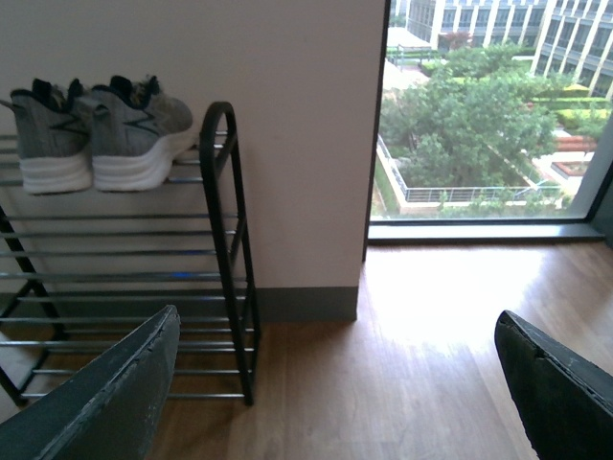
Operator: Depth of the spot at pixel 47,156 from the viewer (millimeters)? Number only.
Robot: 464
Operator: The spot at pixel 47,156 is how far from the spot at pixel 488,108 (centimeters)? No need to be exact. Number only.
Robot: 111
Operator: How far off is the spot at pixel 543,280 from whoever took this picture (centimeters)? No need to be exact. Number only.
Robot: 111
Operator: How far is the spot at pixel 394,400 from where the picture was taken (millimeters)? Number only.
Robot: 796
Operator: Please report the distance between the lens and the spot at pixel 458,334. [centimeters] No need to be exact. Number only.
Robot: 94
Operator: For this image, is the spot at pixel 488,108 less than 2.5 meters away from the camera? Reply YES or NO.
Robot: YES
